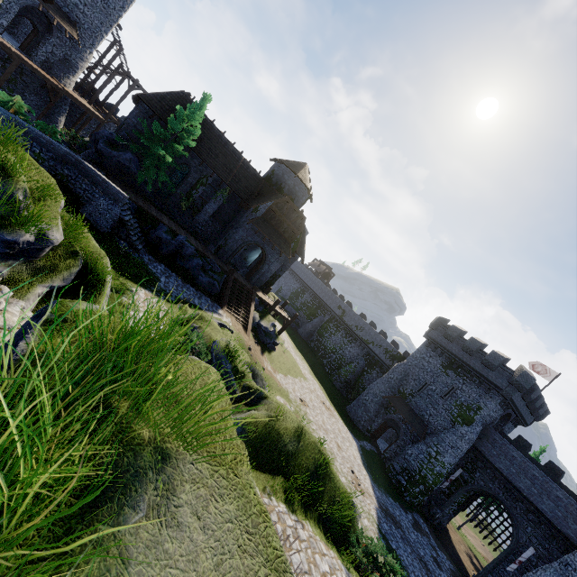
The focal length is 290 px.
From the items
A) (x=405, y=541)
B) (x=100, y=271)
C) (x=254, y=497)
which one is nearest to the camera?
(x=254, y=497)

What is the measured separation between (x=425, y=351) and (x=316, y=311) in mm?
24678

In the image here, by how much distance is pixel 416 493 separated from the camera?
28.4 meters

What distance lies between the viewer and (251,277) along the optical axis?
3047 cm

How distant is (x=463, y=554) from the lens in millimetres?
29641

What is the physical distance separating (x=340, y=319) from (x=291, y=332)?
908 centimetres

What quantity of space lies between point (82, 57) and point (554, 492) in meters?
61.7

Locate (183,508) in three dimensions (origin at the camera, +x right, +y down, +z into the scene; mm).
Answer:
(-679, 1419, 1865)

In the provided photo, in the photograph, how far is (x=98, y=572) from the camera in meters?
1.32

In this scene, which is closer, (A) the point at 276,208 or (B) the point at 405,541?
(B) the point at 405,541

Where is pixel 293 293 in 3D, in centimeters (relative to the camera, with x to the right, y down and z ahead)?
(114, 114, 6612)

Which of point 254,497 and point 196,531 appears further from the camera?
point 254,497

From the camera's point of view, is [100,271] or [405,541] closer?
[100,271]

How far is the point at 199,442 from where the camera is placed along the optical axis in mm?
2330

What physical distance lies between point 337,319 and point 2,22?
172 feet

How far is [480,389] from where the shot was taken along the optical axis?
2994cm

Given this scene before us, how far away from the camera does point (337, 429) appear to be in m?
28.2

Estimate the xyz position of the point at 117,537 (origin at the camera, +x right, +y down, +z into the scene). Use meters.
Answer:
(-0.87, 1.27, 1.47)

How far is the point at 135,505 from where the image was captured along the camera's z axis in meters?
1.64

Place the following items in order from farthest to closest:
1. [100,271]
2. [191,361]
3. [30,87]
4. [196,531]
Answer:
1. [30,87]
2. [100,271]
3. [191,361]
4. [196,531]

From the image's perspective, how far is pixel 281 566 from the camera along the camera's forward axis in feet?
6.43

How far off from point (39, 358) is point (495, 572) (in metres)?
38.3

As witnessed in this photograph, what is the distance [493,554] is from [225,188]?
67.1 metres
